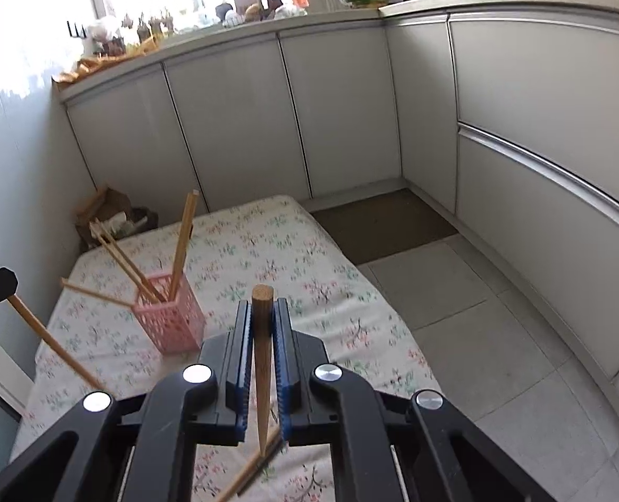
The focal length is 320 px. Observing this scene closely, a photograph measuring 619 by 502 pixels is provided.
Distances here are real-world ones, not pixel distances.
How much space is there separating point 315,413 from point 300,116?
1129 mm

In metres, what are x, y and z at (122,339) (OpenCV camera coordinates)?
(-0.304, 0.153, 0.461)

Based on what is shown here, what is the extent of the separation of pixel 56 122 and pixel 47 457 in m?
1.163

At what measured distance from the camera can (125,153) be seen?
38.46 inches

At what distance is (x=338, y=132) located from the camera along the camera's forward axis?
3.754 feet

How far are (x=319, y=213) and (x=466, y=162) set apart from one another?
64.3 centimetres

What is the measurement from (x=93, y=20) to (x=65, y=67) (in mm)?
538

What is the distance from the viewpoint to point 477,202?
0.862 meters

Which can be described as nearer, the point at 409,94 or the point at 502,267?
the point at 502,267

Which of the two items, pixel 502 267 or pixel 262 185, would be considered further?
pixel 262 185

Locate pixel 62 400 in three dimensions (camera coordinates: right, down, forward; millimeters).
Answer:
(-365, 241, 351)

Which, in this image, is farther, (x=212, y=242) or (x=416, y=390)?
(x=212, y=242)

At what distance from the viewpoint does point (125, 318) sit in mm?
502

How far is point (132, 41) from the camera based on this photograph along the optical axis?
118.2 cm

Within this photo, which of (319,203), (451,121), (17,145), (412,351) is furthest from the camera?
(319,203)

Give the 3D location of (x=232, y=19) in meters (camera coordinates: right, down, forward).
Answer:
(-0.311, -1.041, 1.155)

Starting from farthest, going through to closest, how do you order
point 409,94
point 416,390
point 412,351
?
point 409,94 > point 412,351 > point 416,390

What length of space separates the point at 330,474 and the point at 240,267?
15.79 inches

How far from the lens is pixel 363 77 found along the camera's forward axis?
1.049m

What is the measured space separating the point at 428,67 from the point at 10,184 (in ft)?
4.007

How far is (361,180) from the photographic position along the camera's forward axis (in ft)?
4.208

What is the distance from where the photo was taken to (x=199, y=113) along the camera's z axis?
980mm

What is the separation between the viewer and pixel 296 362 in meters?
0.086
